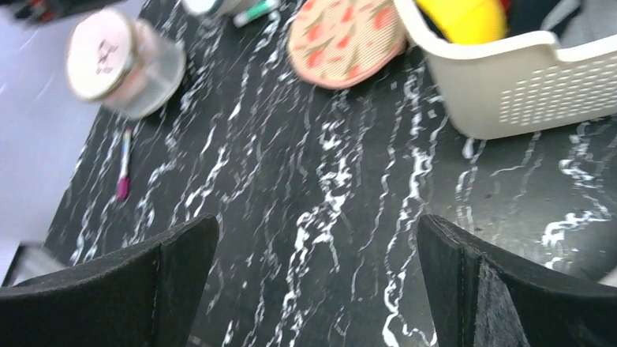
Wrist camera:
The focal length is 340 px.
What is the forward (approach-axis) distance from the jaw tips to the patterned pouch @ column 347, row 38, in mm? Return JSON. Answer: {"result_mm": 352}
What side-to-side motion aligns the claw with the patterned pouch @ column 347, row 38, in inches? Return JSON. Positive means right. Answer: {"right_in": 1.2}
